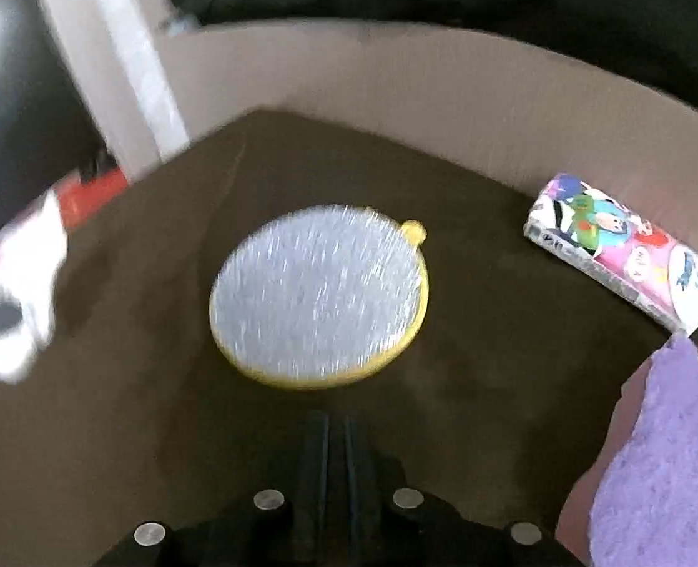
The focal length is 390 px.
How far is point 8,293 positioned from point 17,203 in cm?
210.6

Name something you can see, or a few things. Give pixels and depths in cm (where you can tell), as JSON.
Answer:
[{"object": "colourful tissue pack", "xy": [619, 249], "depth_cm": 16.4}, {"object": "purple sponge", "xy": [660, 474]}]

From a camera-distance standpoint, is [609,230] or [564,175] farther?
[564,175]

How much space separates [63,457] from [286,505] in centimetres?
16.9

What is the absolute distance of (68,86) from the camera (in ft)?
4.417

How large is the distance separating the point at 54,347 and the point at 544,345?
0.296 m

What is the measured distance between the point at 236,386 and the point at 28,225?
4.72 inches

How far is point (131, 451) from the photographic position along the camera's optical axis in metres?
0.150

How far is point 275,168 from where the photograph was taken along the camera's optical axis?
0.287 m

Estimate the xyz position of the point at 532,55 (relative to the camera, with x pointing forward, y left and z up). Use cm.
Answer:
(18.0, -10.8, 13.8)

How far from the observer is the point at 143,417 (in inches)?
6.37

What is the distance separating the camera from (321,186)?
0.261m

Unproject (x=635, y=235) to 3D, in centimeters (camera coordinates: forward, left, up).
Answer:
(16.4, -15.5, 3.1)

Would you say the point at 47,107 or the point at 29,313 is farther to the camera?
the point at 47,107

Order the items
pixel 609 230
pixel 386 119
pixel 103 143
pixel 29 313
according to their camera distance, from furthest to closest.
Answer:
pixel 103 143 > pixel 386 119 > pixel 609 230 > pixel 29 313

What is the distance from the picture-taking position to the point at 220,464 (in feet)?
0.471

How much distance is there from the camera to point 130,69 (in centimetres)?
49.9

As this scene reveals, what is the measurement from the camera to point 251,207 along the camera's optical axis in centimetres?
25.6
